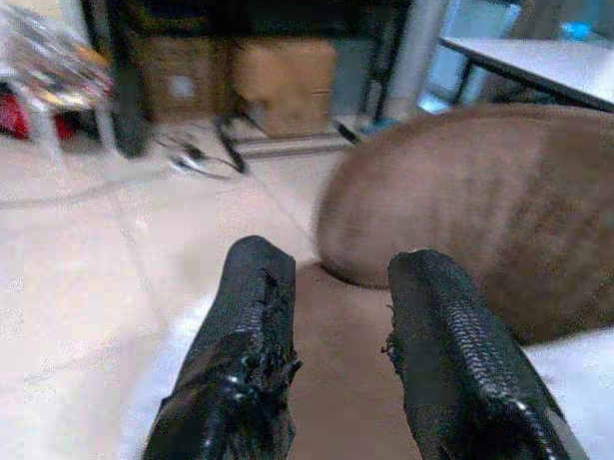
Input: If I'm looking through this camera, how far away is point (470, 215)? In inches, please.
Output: Somewhere near 26.7 inches.
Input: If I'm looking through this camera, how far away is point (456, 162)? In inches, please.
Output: Somewhere near 26.1 inches.
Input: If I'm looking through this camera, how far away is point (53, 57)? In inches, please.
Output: Somewhere near 53.6 inches.
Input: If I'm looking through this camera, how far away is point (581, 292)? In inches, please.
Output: Somewhere near 23.8 inches.
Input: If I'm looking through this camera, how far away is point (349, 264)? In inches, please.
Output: Somewhere near 28.3 inches.
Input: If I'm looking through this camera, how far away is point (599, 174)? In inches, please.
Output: Somewhere near 23.7 inches.
